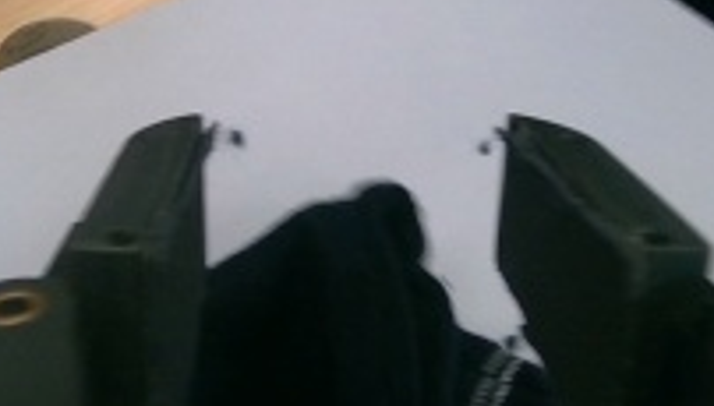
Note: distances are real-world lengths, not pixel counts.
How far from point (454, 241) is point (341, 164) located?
0.048 m

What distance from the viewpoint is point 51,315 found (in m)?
0.066

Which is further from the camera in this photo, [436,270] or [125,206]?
[436,270]

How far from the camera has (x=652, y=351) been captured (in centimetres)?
7.8

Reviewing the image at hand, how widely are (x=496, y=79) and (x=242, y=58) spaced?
0.105m

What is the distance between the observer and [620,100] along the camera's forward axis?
328mm

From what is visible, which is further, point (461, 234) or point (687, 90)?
point (687, 90)

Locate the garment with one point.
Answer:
(323, 379)

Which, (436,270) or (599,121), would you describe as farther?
(599,121)

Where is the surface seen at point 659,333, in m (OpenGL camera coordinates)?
(0.028, -0.012, -0.078)

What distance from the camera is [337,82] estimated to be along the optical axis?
0.302m

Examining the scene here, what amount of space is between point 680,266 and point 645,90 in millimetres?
280

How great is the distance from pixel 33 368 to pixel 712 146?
313 mm

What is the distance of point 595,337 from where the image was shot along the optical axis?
84mm

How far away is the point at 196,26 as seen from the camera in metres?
0.305

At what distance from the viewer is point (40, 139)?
259 millimetres

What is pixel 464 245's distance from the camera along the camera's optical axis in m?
0.270

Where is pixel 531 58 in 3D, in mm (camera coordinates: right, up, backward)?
(74, 63, -333)
